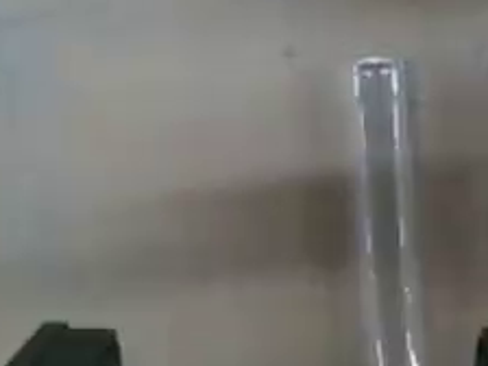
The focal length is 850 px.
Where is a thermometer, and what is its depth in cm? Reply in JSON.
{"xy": [391, 308], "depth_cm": 25.7}
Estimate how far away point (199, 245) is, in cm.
25.6
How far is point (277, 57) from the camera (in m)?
0.243
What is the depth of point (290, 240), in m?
0.254
